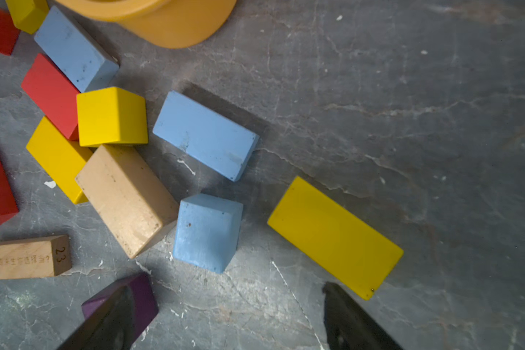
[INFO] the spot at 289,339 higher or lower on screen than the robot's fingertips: lower
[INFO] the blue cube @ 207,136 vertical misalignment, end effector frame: up by 3.4 centimetres
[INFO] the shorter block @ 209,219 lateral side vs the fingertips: left
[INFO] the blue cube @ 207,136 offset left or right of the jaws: left by 1.3 centimetres
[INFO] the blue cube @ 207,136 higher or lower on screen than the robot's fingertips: higher
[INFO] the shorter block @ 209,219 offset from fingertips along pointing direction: 3.7 centimetres
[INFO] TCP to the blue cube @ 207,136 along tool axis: 7.0 centimetres
